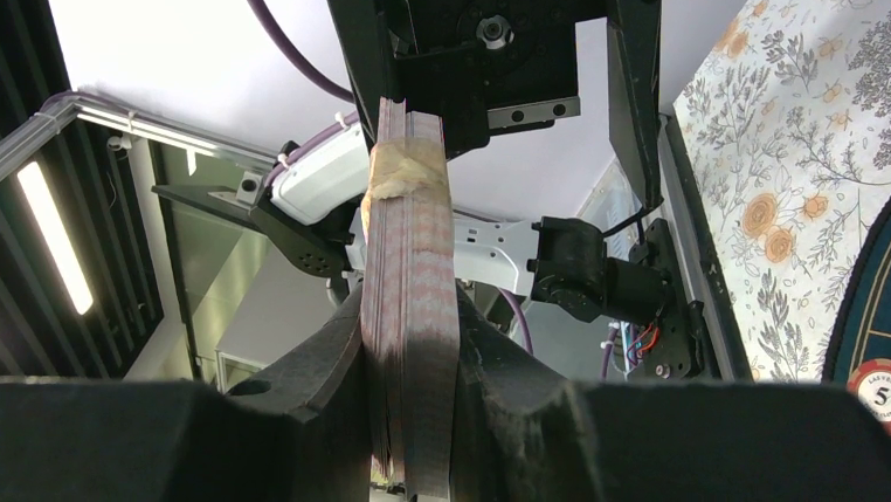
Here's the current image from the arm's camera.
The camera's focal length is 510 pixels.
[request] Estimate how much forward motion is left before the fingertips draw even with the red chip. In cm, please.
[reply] 2.9 centimeters.
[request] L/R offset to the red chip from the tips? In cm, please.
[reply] Right: 25.2 centimeters.
